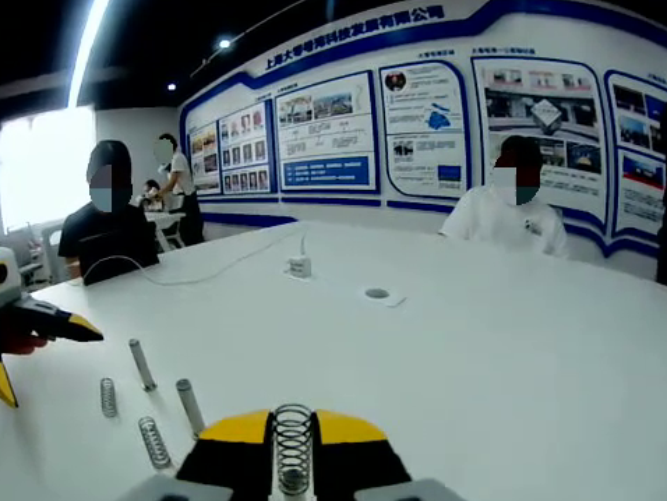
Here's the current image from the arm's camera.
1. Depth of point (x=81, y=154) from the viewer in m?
3.07 metres.
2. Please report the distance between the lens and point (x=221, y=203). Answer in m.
3.94 metres.
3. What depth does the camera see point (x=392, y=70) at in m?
2.01 metres.
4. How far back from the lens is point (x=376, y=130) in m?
2.26 metres.
